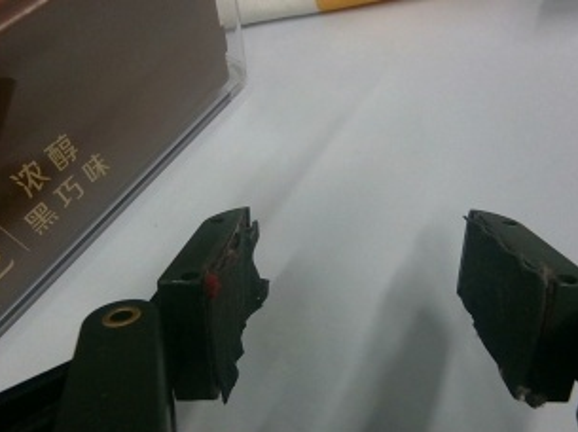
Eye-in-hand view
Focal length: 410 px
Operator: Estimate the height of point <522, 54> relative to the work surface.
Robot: Its height is 0.0 centimeters.
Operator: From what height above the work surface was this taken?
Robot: The camera is at 11.2 centimeters.
